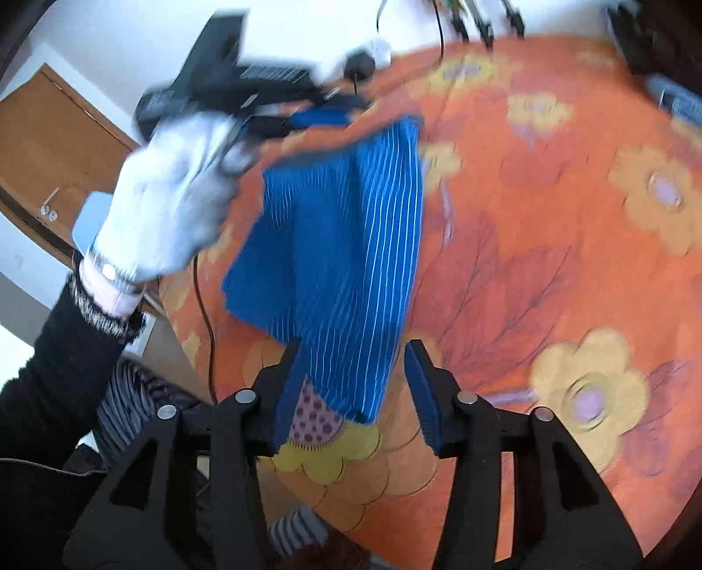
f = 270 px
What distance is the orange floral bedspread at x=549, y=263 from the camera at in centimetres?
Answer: 12.0 cm
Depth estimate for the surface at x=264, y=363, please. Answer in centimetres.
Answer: 20.1 cm
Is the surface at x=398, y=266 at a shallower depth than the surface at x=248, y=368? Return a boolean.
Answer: true
